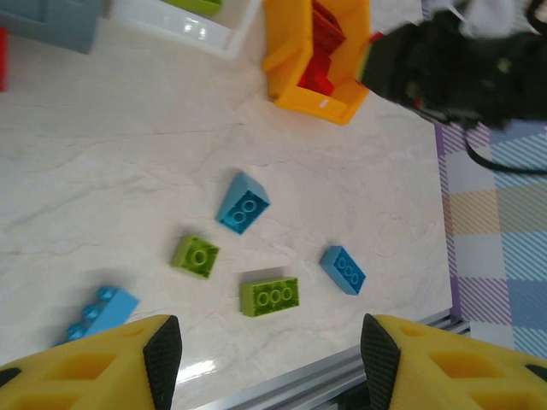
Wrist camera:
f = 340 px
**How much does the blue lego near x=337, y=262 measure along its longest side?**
6.9 cm

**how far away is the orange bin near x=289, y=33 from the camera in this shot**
36.7 cm

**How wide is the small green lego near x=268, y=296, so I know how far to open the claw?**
3.3 cm

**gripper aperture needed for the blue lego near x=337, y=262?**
3.6 cm

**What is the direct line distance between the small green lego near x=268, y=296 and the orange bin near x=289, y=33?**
28.5 cm

